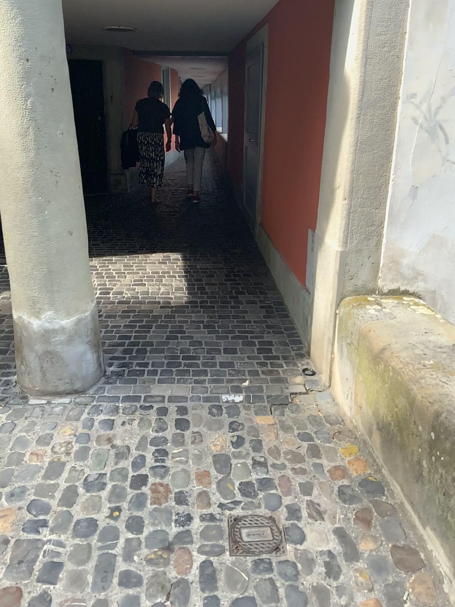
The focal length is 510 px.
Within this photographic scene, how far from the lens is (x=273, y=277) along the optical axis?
442 centimetres

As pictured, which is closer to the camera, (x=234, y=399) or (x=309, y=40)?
(x=234, y=399)

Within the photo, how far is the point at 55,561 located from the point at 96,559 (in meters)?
0.14

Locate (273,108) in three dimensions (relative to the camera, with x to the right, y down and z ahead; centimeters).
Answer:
(40, -171, 448)

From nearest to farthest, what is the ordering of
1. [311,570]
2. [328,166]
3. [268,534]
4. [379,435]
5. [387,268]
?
[311,570] < [268,534] < [379,435] < [387,268] < [328,166]

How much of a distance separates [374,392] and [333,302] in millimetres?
613

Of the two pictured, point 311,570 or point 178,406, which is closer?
point 311,570

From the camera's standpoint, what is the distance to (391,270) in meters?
2.62

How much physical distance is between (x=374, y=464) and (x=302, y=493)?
35 cm

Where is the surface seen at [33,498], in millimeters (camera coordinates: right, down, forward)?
(-763, 766, 2035)

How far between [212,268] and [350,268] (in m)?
2.23

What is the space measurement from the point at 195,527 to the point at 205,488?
0.67ft

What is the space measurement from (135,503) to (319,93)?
94.3 inches

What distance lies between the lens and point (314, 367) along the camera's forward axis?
3.03m

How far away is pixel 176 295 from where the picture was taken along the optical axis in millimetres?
4051

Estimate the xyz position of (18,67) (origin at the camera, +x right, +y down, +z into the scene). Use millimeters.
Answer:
(-888, -1005, 2174)

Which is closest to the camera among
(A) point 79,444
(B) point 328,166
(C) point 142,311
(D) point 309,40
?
(A) point 79,444

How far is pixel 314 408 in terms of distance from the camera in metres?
2.66

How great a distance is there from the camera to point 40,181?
2327 mm

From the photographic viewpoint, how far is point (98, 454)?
7.50 ft

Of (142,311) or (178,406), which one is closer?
(178,406)

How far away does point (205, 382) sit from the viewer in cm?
288

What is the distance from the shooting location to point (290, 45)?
3.78 m
